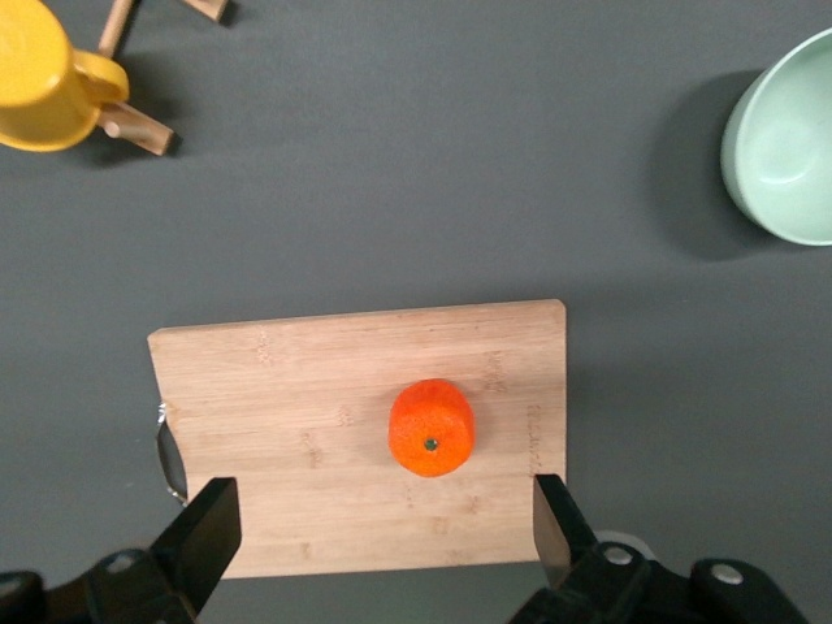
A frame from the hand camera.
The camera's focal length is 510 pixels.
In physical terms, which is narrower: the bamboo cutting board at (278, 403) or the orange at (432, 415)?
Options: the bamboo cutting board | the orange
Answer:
the orange
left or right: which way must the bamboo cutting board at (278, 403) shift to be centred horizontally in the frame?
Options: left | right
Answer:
right
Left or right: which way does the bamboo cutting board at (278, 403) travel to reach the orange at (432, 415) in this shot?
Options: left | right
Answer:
right
